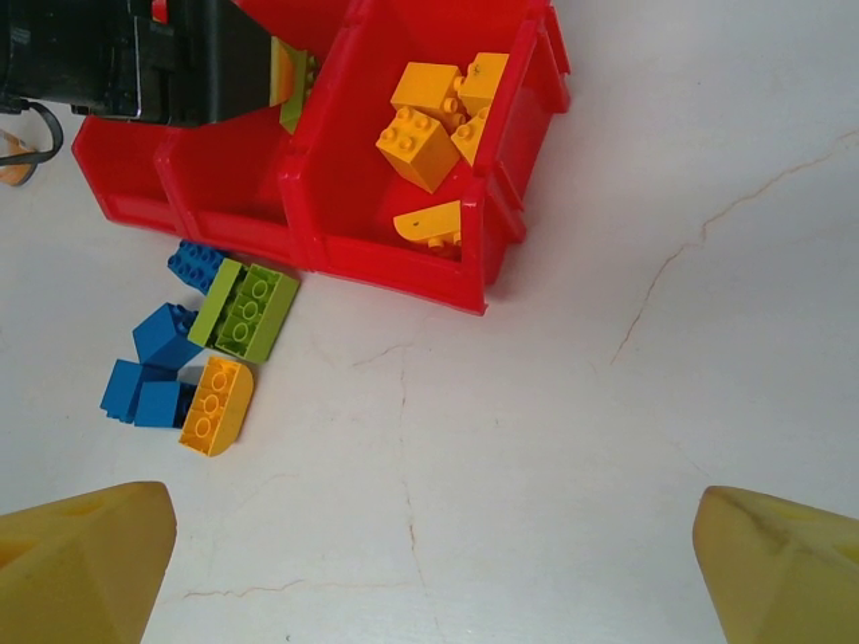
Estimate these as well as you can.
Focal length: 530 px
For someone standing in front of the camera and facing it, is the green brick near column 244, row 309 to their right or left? right
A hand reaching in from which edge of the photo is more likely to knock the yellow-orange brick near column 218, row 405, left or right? left
